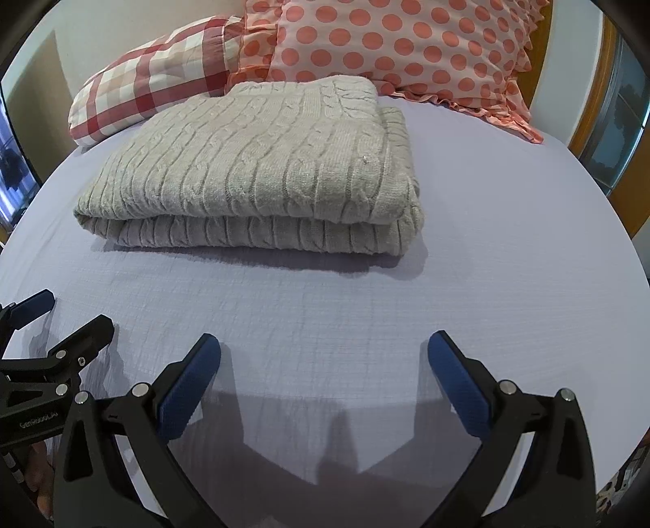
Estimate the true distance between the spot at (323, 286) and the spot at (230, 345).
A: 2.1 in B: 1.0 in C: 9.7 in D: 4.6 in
A

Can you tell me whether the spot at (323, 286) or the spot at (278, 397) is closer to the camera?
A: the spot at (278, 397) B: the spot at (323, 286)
A

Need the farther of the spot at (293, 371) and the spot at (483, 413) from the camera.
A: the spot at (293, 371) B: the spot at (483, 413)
A

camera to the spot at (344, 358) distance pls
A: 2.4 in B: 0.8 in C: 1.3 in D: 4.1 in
D

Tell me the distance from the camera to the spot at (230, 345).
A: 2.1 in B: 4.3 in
B

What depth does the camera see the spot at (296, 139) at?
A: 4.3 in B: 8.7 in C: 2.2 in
A

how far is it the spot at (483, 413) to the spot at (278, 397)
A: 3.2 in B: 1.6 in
A

